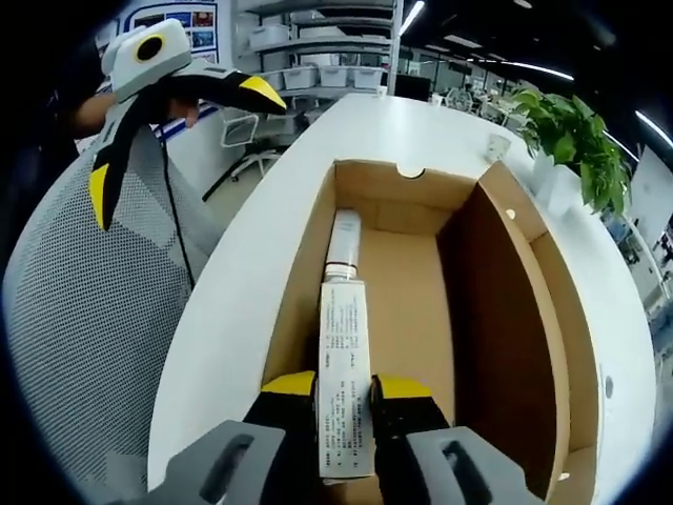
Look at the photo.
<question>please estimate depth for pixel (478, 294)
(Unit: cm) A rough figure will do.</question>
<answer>17 cm</answer>
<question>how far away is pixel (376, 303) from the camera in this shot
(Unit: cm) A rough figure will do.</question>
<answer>20 cm</answer>
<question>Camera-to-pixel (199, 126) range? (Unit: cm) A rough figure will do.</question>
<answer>123 cm</answer>
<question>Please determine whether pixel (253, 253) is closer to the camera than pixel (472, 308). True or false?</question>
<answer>false</answer>
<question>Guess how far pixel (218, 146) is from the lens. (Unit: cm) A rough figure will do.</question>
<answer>155 cm</answer>
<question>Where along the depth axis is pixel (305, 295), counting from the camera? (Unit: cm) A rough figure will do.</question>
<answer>14 cm</answer>
